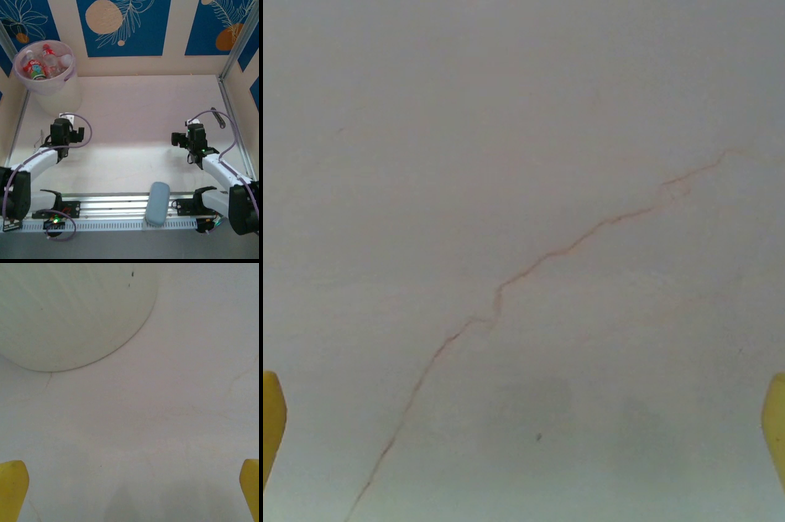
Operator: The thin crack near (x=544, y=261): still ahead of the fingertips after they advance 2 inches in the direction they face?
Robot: Yes
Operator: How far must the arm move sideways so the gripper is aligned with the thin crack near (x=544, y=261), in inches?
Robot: Compared with the fingertips, the thin crack near (x=544, y=261) sits off to the side by 0.3 inches right.
